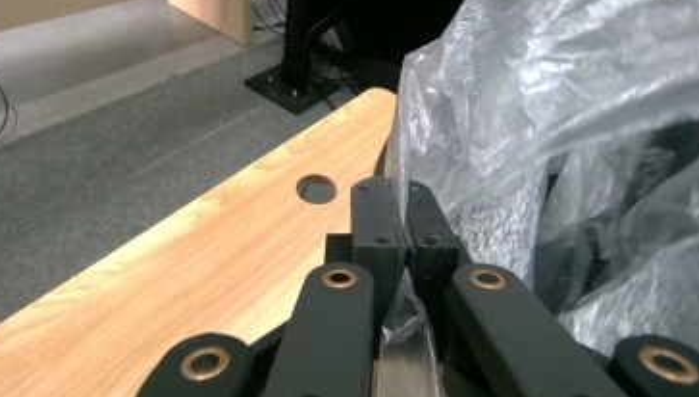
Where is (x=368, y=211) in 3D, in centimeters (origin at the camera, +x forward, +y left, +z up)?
(9.3, -0.4, -0.3)

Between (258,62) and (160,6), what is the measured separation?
713 millimetres

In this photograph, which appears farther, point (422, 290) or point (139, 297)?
point (139, 297)

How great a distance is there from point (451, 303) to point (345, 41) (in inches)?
72.98

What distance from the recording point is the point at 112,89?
1615mm

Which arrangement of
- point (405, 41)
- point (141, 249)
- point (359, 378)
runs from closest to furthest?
point (359, 378), point (141, 249), point (405, 41)

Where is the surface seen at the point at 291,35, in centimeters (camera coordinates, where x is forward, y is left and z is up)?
(160.0, 22.4, 63.1)

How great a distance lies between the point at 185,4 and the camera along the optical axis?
209.6 centimetres

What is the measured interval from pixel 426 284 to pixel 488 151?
0.081 meters

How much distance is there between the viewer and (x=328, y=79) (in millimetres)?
1831

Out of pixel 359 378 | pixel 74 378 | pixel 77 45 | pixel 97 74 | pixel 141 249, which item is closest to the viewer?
pixel 359 378

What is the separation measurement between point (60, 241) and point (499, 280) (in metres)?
1.353

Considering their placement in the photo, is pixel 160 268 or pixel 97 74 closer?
pixel 160 268

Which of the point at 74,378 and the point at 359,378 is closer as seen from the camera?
the point at 359,378

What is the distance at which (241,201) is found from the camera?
0.481 m

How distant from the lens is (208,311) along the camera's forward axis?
1.269 feet

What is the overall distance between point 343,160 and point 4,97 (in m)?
1.586

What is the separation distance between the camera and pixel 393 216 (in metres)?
0.092

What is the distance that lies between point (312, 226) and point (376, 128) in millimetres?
206

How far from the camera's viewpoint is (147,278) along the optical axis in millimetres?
400

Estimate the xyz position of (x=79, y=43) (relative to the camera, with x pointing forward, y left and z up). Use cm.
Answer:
(179.7, 118.1, 67.9)

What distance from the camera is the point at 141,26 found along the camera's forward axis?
1968 millimetres

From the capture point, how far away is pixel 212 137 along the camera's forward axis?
1.506 meters
